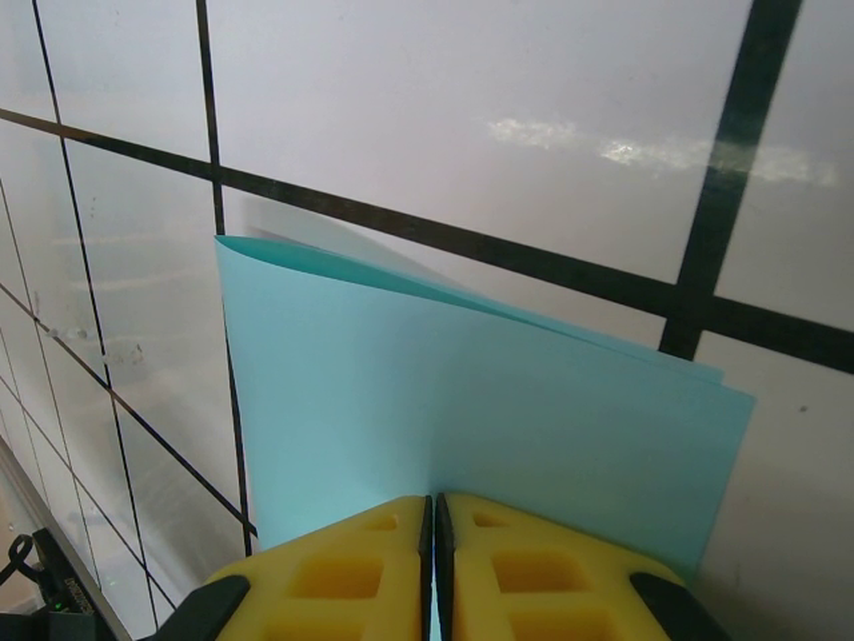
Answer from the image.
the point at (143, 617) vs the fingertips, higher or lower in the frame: Lower.
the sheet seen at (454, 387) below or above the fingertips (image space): Above.
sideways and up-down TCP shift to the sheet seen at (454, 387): 0 cm right, 3 cm up.
